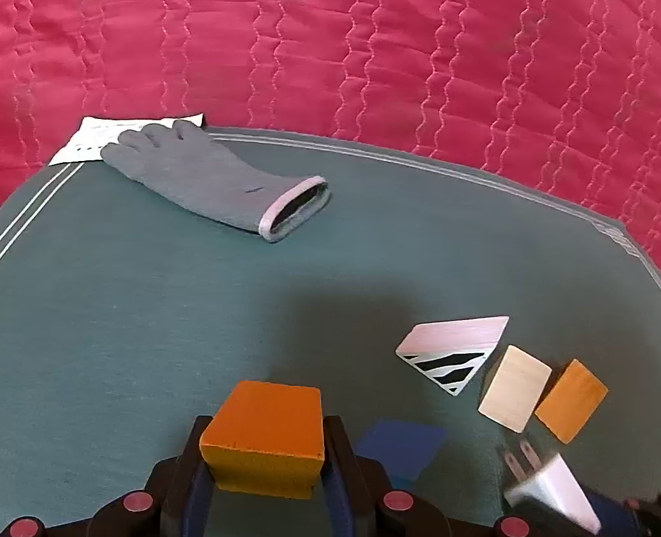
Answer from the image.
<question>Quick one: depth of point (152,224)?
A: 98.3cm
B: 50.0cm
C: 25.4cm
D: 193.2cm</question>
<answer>C</answer>
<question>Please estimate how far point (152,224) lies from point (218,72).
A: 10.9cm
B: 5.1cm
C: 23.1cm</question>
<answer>C</answer>
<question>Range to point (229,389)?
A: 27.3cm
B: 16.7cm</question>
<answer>B</answer>
